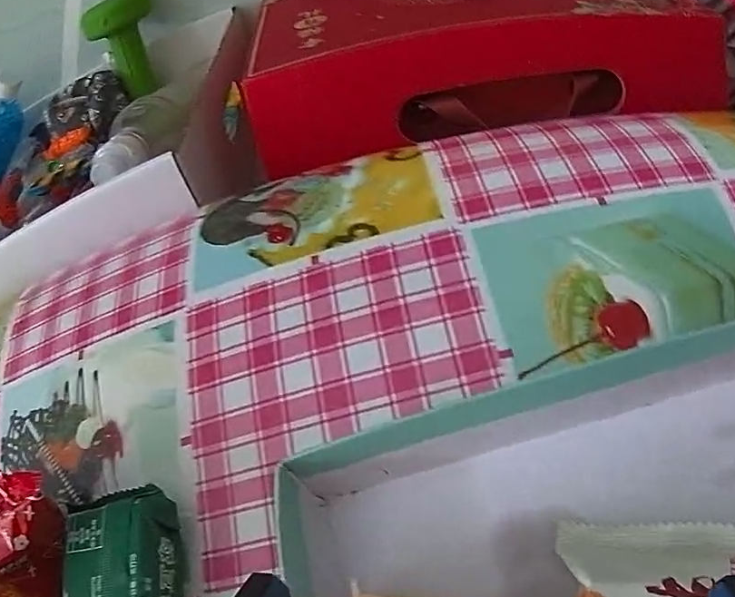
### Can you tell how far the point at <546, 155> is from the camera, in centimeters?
25.2 cm

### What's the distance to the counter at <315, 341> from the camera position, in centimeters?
22.3 cm

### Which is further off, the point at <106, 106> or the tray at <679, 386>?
the point at <106, 106>

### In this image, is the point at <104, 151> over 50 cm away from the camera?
nope

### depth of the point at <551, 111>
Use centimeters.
35.4 cm

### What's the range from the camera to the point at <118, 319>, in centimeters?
25.8 cm

